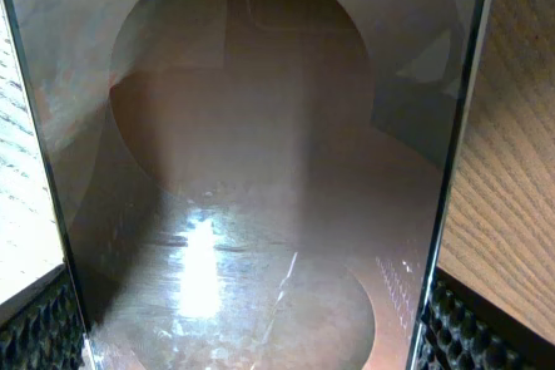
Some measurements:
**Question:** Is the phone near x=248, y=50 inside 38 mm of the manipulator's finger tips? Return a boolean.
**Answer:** False

